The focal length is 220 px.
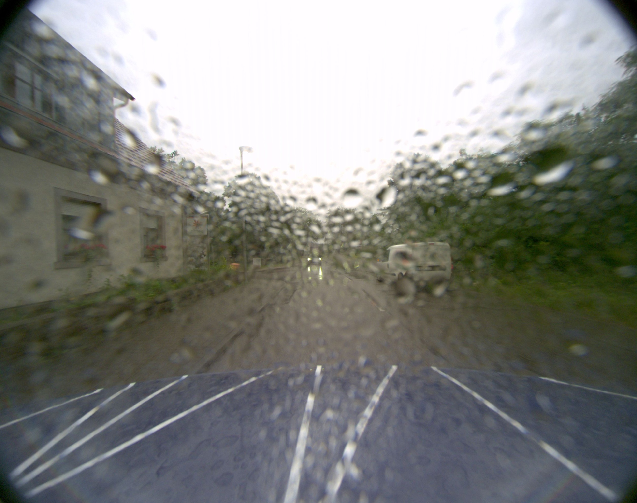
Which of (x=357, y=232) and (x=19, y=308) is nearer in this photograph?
(x=19, y=308)

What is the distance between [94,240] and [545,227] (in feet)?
42.6

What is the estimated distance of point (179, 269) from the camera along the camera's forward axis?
9522mm

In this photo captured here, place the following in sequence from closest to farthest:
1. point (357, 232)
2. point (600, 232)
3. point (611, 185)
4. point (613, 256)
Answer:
point (611, 185)
point (613, 256)
point (600, 232)
point (357, 232)

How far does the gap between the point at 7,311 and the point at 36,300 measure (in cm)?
45

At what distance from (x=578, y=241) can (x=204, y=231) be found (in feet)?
39.9

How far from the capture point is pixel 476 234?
9.43 meters

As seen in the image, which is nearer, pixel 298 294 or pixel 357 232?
pixel 298 294

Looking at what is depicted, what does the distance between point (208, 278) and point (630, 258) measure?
38.8ft

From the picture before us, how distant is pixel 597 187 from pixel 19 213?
12.6m

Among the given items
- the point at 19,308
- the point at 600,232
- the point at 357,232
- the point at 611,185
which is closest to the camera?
the point at 19,308

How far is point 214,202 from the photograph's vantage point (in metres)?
29.8

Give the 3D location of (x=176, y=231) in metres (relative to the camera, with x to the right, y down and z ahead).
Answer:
(-5.99, -0.93, 9.32)

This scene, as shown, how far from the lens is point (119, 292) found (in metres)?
5.54

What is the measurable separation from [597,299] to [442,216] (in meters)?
11.1

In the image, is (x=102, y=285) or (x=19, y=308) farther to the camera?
(x=102, y=285)

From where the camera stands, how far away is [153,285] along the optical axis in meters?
6.71

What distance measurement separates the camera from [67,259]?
209 inches

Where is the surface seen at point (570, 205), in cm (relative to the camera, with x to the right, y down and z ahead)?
(782, -151, 697)

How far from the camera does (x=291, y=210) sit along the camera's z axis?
46.6 metres

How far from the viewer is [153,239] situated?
835 centimetres

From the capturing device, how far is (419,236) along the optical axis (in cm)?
1338

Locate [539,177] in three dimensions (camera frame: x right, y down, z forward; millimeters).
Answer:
(6809, -2374, 6941)
